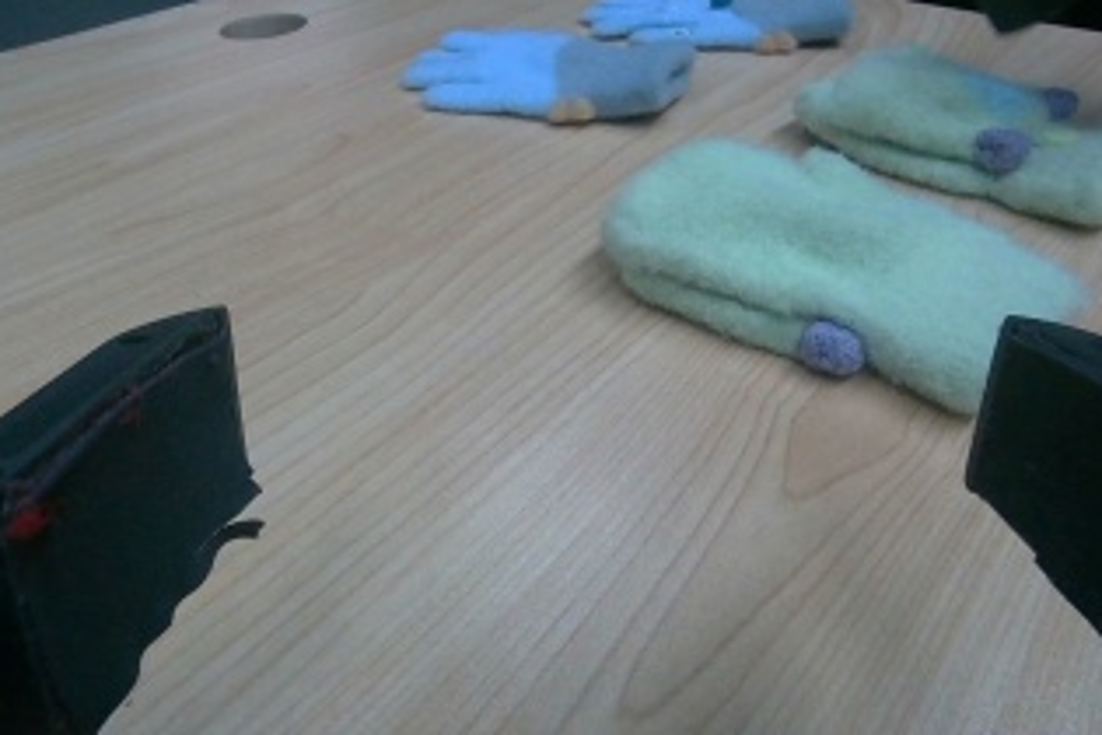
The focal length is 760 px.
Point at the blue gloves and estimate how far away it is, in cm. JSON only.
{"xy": [554, 71], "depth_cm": 33.0}
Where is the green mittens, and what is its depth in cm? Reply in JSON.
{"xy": [827, 253], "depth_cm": 19.6}
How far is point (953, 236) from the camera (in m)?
0.199
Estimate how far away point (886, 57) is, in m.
0.286
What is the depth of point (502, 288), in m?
0.223
